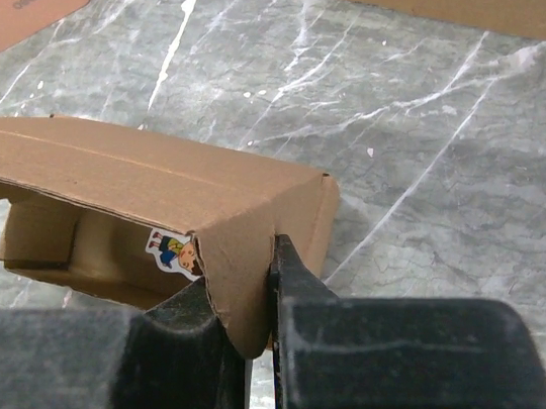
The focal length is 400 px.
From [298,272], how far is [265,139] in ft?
0.561

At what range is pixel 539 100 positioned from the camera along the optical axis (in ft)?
0.753

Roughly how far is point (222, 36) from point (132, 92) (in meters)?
0.078

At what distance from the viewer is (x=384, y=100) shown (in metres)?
0.251

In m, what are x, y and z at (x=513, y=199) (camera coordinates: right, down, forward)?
(0.138, -0.003, 0.224)

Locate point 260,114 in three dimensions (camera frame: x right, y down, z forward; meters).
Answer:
(-0.009, -0.061, 0.268)

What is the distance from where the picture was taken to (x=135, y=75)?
0.971 feet

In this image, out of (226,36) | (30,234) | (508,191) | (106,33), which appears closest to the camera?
(508,191)

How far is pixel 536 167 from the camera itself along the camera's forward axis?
0.224 metres

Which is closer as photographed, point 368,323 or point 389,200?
point 368,323

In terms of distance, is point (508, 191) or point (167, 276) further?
point (167, 276)

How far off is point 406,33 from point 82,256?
0.260 meters

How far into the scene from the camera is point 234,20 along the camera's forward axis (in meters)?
0.285

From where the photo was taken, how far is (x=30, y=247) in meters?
0.250

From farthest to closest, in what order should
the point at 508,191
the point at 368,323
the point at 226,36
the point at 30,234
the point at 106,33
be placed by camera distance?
the point at 106,33
the point at 226,36
the point at 30,234
the point at 508,191
the point at 368,323

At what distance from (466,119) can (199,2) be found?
0.683 ft

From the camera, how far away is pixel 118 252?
0.858 feet

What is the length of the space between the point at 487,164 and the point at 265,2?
0.187m

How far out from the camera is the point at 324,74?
0.263m

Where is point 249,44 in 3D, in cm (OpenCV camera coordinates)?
(-1.7, -11.3, 27.9)

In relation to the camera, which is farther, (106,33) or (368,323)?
(106,33)

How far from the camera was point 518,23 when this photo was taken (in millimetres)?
229

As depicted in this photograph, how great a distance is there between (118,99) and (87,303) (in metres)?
0.148
